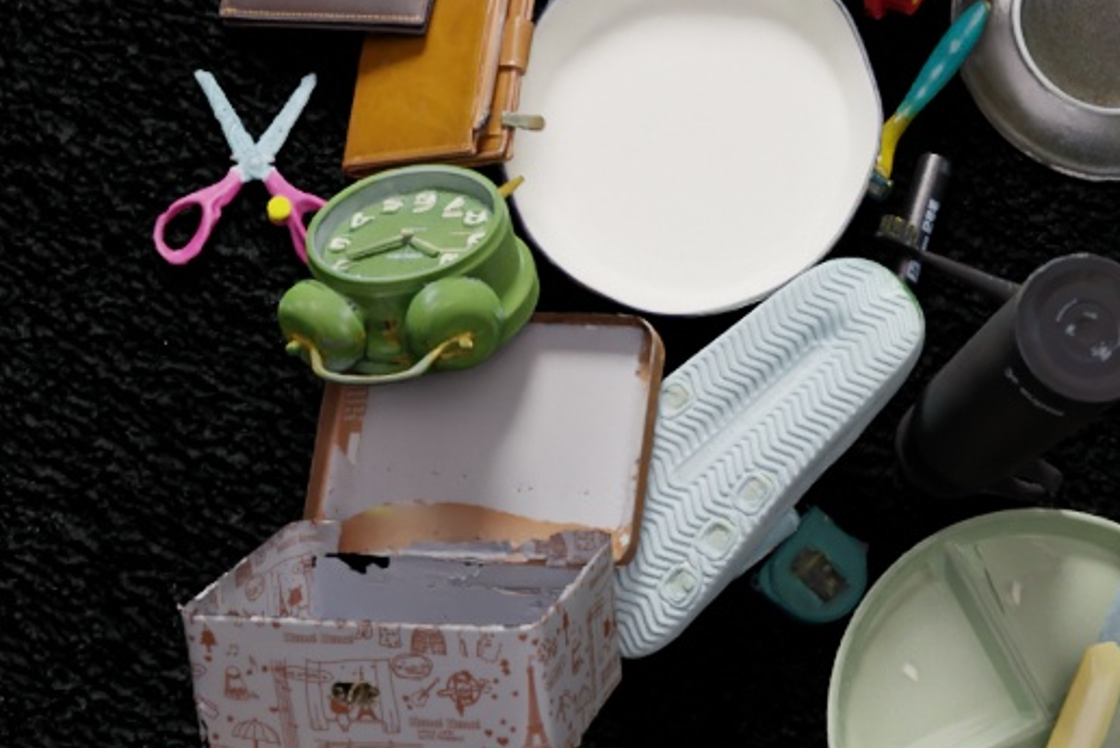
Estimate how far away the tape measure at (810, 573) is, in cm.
105.7
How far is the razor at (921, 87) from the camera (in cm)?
112.4
